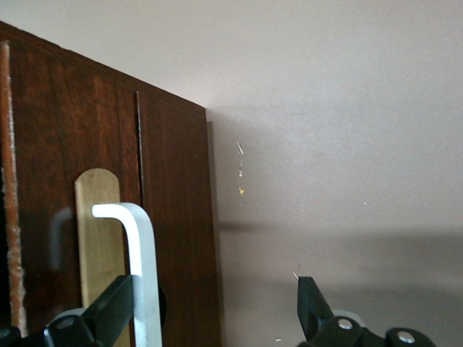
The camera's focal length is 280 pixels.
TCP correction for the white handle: Left by 1.7 inches, up by 1.7 inches.
